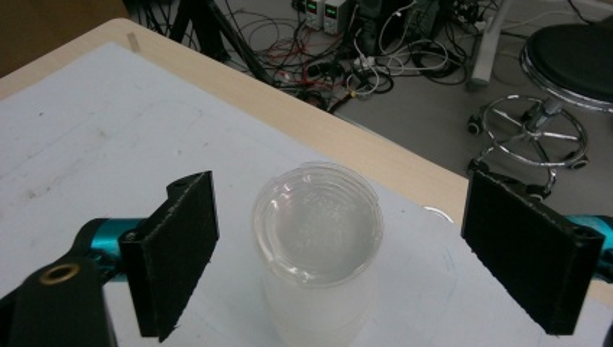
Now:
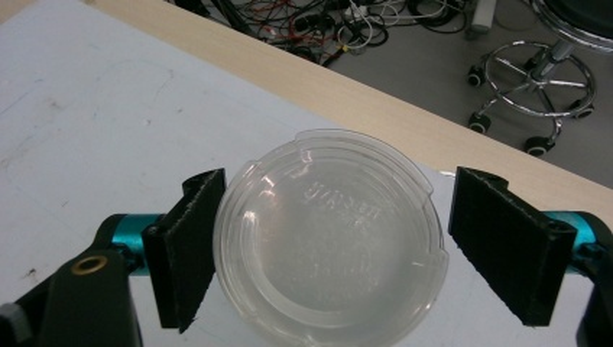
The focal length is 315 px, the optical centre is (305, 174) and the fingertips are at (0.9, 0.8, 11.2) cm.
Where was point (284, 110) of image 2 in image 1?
[293, 148]
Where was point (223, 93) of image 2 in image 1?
[242, 131]
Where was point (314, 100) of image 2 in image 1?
[319, 141]
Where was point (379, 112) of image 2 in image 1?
[374, 154]
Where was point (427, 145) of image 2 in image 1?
[414, 184]
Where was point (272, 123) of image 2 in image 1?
[283, 158]
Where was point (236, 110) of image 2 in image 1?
[253, 146]
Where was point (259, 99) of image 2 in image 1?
[273, 138]
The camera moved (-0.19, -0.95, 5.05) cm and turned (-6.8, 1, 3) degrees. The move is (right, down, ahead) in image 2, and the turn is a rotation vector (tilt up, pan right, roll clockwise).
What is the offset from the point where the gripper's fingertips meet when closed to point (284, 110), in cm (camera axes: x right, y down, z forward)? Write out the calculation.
Match in image 1: (293, 148)
Lens distortion: small
With the camera's turn undone = (293, 148) rotated by (6.8, -1, -3) degrees = (285, 111)
Parallax in x = 285 - 284 = 1 px, too small to triangulate
Depth ≈ 30.4 cm
Right of the camera = (x - centre x) · depth / focal length = (284 - 305) · 30.4 / 315 = -2.0 cm
Down from the camera = (y - centre y) · depth / focal length = (110 - 174) · 30.4 / 315 = -6.2 cm
From the fingertips = (right, down, depth) - fingertips = (-2.0, -6.2, 30.4) - (0.9, 0.8, 11.2) = (-2.9, -7.0, 19.2) cm
Between the fingers? no
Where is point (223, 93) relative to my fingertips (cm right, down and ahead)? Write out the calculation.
Match in image 1: (242, 131)
Lens distortion: small
With the camera's turn undone = (242, 131) rotated by (6.8, -1, -3) degrees = (232, 96)
Parallax in x = 232 - 223 = 9 px, too small to triangulate
Depth ≈ 31.8 cm
Right of the camera = (x - centre x) · depth / focal length = (223 - 305) · 31.8 / 315 = -8.3 cm
Down from the camera = (y - centre y) · depth / focal length = (93 - 174) · 31.8 / 315 = -8.2 cm
From the fingertips = (right, down, depth) - fingertips = (-8.3, -8.2, 31.8) - (0.9, 0.8, 11.2) = (-9.2, -9.0, 20.6) cm
Between the fingers? no
